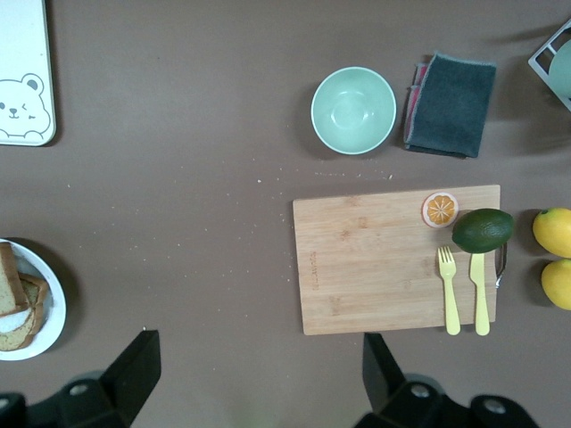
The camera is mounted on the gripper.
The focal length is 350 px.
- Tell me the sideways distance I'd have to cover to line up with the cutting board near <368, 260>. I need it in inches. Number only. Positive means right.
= +5.7
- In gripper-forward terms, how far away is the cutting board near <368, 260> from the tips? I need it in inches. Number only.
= 15.6
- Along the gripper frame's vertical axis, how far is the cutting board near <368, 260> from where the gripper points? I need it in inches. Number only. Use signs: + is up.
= -2.4
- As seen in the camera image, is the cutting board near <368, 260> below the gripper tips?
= no
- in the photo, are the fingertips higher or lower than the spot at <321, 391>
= higher
